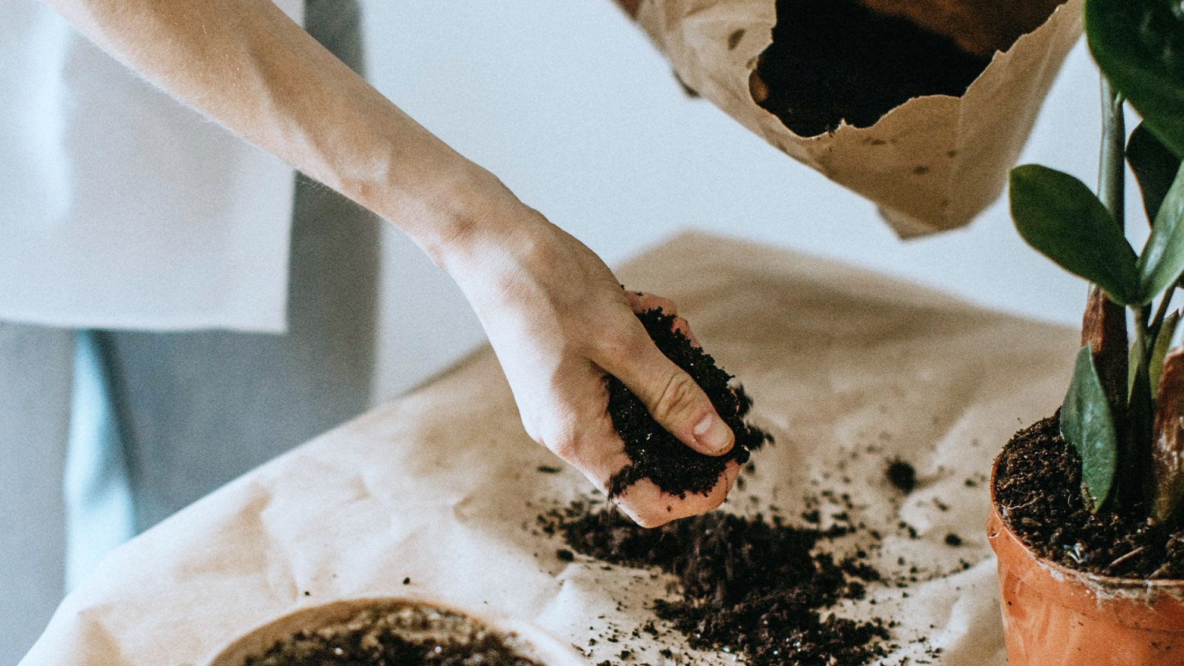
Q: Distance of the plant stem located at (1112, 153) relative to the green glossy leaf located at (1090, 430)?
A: 0.120 meters
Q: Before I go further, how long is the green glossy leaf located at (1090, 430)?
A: 0.068 meters
